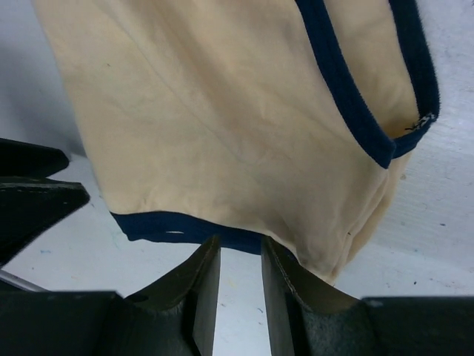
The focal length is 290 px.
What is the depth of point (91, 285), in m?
0.291
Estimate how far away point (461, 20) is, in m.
0.091
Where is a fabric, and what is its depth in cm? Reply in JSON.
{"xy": [226, 114], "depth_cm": 11.8}
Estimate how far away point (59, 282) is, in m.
0.313
